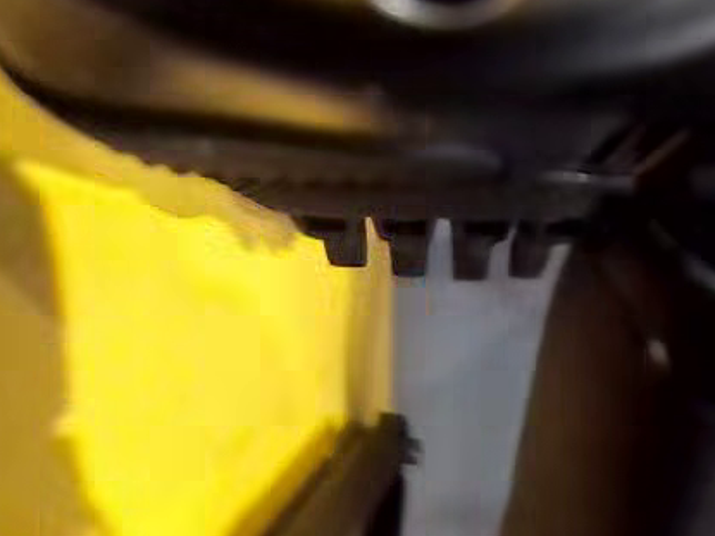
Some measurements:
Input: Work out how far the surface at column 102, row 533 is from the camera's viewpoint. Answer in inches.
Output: 5.3 inches
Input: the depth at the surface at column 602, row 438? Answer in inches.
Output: 2.3 inches
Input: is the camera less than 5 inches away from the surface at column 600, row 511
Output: Yes
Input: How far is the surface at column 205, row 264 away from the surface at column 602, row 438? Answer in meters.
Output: 0.149 meters
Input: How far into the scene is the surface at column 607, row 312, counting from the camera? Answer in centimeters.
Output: 5.7 centimeters
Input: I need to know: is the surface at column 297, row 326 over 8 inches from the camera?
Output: Yes
